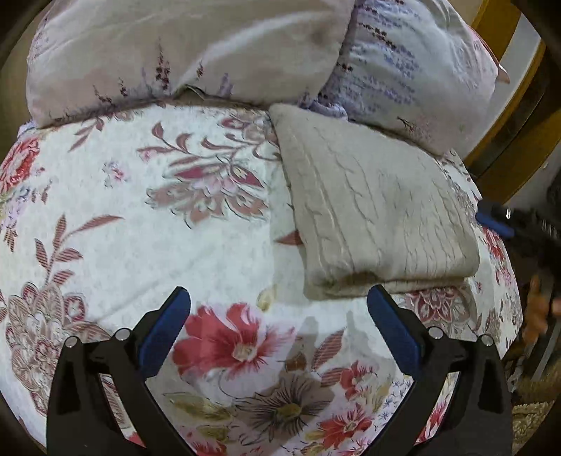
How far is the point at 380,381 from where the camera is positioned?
12.2 centimetres

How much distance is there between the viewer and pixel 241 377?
0.108 m

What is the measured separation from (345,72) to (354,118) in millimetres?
85

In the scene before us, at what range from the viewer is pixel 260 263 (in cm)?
15.3

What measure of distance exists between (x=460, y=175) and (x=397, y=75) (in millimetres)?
337

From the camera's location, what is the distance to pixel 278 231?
0.560ft

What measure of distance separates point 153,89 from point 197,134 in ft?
0.365

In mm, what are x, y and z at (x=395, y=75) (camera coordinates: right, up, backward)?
(186, 249, -240)

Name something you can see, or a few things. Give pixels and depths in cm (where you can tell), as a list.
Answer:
- folded beige knit garment (375, 214)
- floral bedspread (175, 225): 15.0 cm

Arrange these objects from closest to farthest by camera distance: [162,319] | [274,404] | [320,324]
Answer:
[162,319] → [274,404] → [320,324]

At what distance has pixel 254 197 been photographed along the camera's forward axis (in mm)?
182

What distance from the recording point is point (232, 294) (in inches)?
5.35

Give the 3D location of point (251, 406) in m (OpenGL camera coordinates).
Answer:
(-0.017, -0.107, -0.098)

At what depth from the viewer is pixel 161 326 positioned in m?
0.073

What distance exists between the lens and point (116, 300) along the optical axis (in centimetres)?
10.8

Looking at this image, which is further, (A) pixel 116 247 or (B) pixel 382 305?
(A) pixel 116 247

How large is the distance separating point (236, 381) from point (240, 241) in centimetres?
9.8

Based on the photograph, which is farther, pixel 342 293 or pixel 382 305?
pixel 342 293
